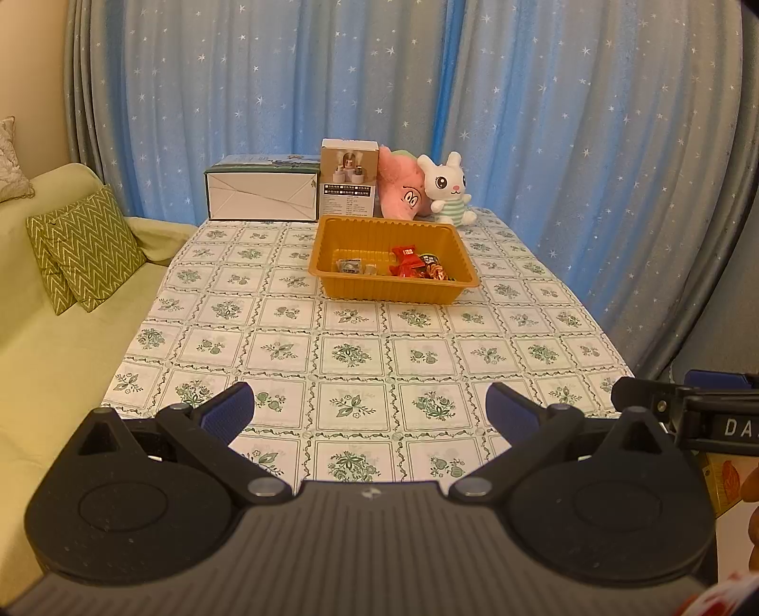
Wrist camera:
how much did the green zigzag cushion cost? can't tell from a photo
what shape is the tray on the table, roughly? rectangular, with rounded corners
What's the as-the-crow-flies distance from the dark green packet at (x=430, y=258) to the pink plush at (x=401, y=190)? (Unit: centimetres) 24.2 cm
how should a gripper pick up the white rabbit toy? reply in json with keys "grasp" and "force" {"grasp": "close around the middle of its body", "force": "gentle, since it's soft and squishes"}
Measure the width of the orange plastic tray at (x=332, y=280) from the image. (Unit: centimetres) 27.5 cm
